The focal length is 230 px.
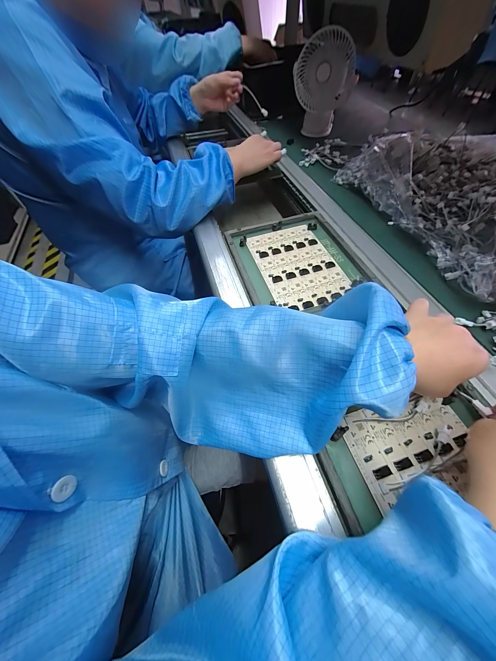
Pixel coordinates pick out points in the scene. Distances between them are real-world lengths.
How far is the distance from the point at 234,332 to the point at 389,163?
20.47 inches

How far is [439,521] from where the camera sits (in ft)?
0.438

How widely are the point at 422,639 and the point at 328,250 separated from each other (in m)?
0.430

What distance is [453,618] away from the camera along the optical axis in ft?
0.370

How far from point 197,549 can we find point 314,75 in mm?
1070

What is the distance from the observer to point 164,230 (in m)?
0.416

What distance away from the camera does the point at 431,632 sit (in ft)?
0.408

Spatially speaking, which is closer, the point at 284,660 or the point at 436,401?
the point at 284,660

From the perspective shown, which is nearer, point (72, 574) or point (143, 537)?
point (72, 574)

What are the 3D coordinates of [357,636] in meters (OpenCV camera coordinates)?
(0.065, 0.182, 0.134)

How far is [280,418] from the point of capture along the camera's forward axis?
23.8 cm

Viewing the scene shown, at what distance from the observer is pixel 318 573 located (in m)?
0.170

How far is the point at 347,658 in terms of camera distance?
0.430ft

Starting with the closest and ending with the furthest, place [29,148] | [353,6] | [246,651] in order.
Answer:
[246,651] → [29,148] → [353,6]

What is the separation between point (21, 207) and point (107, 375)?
1979 mm

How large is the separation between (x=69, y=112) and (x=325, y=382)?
501 millimetres

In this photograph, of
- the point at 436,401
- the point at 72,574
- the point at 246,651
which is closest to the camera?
the point at 246,651

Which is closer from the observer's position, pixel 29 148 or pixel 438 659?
pixel 438 659

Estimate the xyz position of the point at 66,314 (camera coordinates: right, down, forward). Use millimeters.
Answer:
(-155, -14, 195)

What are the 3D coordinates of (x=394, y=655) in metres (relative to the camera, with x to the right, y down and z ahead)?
(0.080, 0.178, 0.124)

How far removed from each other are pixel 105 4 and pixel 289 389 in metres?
0.845

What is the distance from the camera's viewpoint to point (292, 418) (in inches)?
9.19

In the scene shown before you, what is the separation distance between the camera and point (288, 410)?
236 mm
